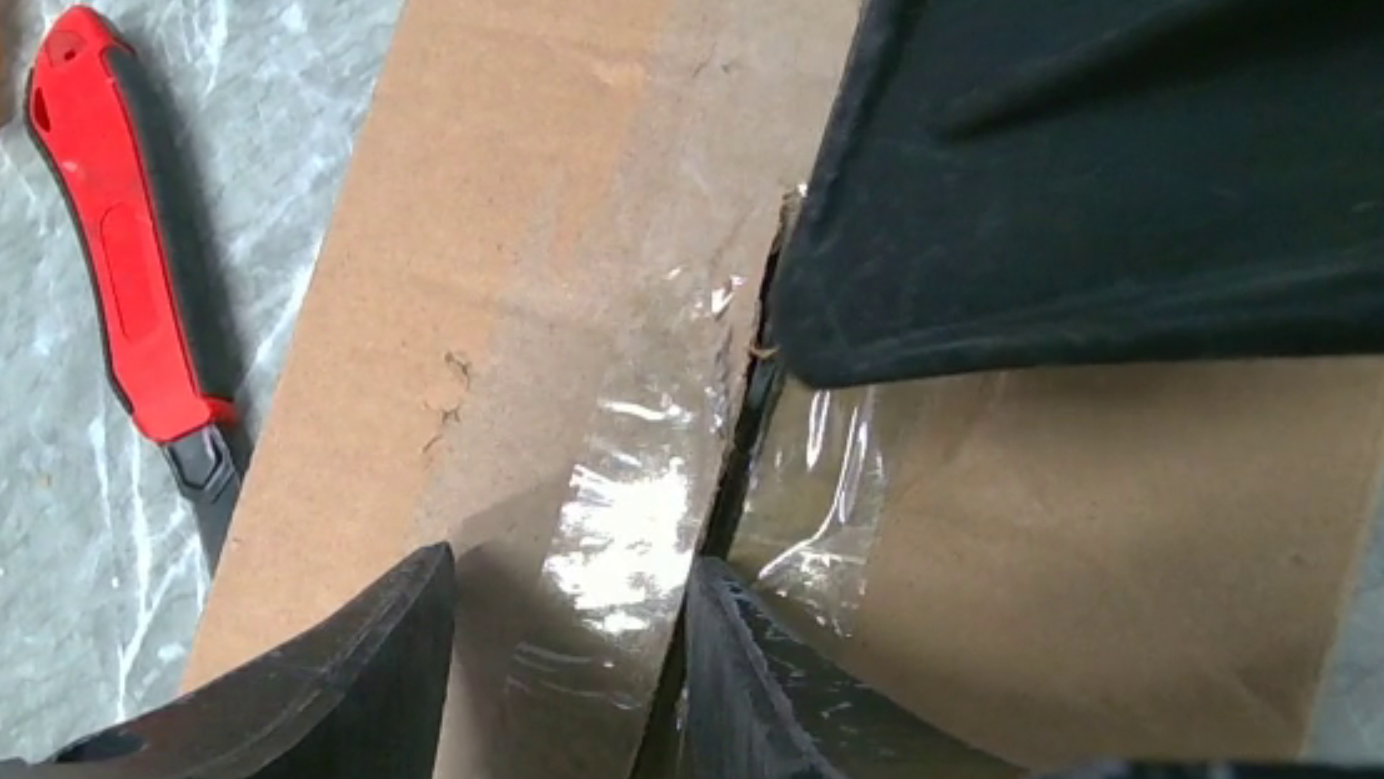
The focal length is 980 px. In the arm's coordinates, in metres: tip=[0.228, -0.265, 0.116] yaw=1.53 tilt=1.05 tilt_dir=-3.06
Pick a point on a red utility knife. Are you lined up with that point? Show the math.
Red utility knife: at (93, 113)
Going straight down, the gripper lands at: (569, 574)
Offset right in the picture ≈ -0.174 m
Offset up in the picture ≈ 0.140 m
Picture right, in the arm's axes = (cos(yaw), sin(yaw)) = (cos(1.53), sin(1.53)) = (0.041, 0.999)
Picture up, in the arm's axes = (-sin(yaw), cos(yaw)) = (-0.999, 0.041)
Move = offset right × picture right + offset up × picture up = -0.174 × (0.041, 0.999) + 0.140 × (-0.999, 0.041) = (-0.147, -0.168) m
Target = tip + move = (0.228, -0.265) + (-0.147, -0.168) = (0.081, -0.433) m
Length of the move = √((-0.147)² + (-0.168)²) = 0.223 m
Lined up (within 0.02 m)? 0.223 ≥ 0.02, so no
